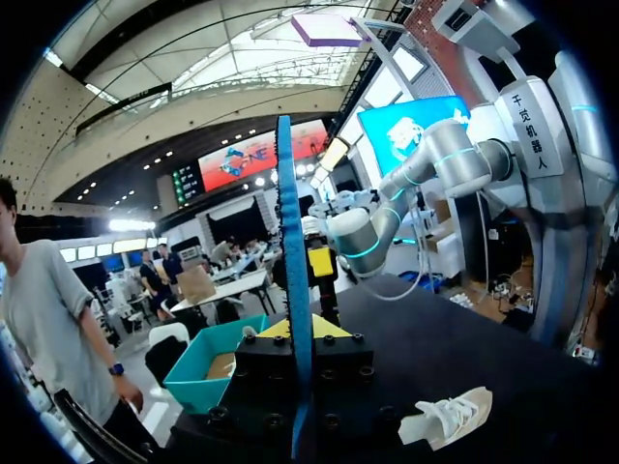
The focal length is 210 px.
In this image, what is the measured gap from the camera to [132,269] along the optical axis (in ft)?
14.487

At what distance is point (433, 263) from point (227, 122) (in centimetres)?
598.9

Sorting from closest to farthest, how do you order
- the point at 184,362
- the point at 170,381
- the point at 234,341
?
the point at 170,381 < the point at 184,362 < the point at 234,341

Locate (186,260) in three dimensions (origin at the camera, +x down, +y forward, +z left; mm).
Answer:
(608, 4611, 3130)

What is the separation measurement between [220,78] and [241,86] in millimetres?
718

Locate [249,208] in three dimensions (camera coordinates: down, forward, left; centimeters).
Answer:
(-96.5, 665.1, 195.9)

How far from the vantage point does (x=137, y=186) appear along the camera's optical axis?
526.2 centimetres

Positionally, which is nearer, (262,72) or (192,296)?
(192,296)

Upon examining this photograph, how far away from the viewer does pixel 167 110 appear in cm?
382.3

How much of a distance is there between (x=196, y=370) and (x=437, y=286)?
219.9cm

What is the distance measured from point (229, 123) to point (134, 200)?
438.5 centimetres

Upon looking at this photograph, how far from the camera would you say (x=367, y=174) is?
5.234m

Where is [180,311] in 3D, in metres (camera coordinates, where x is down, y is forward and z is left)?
(0.825, 1.837, 1.401)

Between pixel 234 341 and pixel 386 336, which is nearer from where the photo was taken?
pixel 386 336

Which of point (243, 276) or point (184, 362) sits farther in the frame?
point (243, 276)

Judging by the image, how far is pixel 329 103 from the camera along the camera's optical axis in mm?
5497

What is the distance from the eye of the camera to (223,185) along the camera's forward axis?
20.293 feet

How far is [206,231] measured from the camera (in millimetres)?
6431

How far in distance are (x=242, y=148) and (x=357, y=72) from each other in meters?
4.346

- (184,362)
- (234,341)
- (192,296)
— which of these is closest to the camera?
(184,362)

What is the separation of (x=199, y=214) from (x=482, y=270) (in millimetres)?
7445

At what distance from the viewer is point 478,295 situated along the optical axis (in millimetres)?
1414

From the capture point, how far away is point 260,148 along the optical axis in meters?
6.181
